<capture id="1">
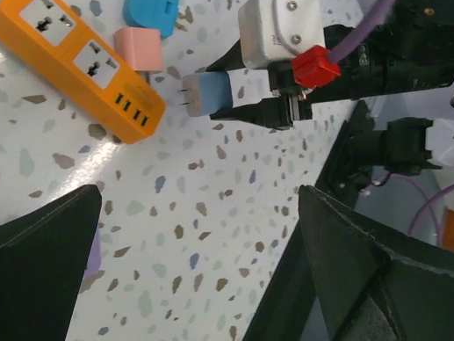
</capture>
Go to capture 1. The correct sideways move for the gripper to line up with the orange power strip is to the left.
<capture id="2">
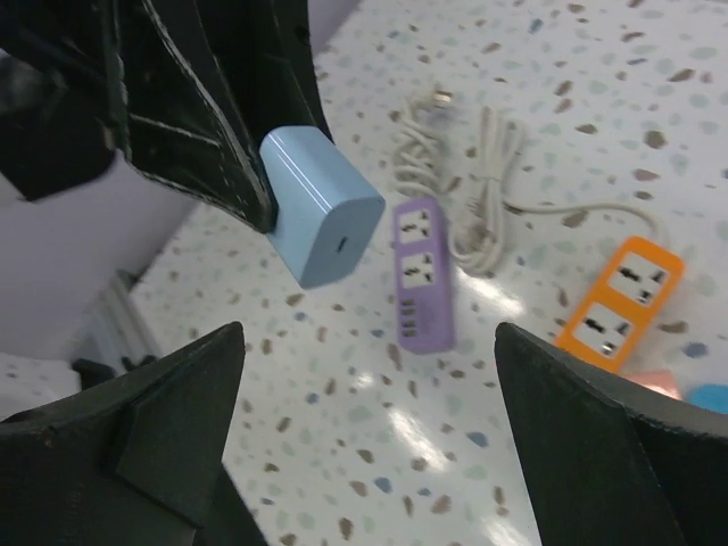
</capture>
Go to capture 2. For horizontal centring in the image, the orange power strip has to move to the left.
